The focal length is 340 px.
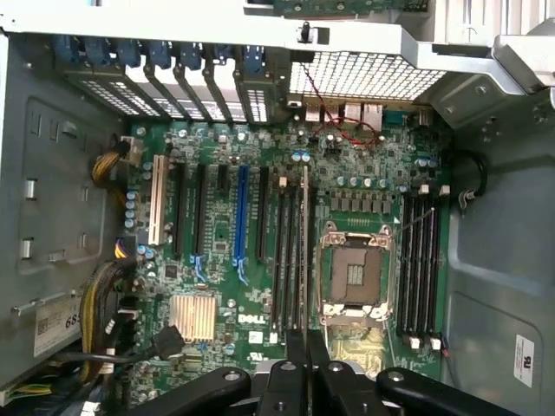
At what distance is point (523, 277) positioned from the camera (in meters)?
0.237

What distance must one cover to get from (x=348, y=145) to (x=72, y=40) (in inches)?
9.52

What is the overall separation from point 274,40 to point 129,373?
12.87 inches

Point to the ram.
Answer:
[305,243]

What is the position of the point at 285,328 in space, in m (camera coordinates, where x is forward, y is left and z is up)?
(0.335, -0.009, -0.115)

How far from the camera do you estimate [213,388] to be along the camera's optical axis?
8.7 centimetres

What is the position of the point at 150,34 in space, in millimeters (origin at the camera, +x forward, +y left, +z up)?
(188, 70, 99)

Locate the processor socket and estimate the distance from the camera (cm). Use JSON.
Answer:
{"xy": [355, 272], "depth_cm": 33.9}

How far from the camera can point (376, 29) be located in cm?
18.9

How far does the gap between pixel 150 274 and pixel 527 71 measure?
0.338m

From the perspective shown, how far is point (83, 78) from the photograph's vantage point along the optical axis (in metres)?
0.239

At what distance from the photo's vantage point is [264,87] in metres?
0.240

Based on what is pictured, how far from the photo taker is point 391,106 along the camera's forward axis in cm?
31.8

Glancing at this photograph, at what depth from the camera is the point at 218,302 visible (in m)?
0.339

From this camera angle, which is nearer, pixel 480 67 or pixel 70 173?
pixel 480 67

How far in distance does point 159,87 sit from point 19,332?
19.1cm

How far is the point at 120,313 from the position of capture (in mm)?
330

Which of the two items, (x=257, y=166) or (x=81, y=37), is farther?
(x=257, y=166)
